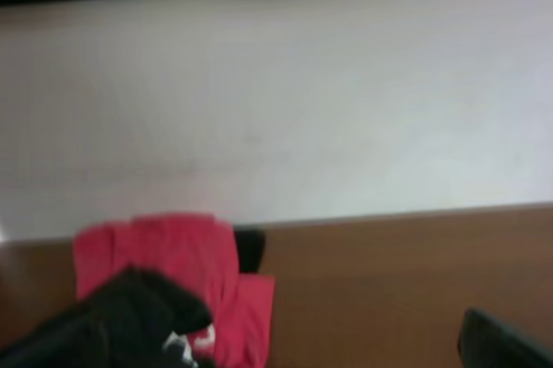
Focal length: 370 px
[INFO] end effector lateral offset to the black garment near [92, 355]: Left 0.05 m
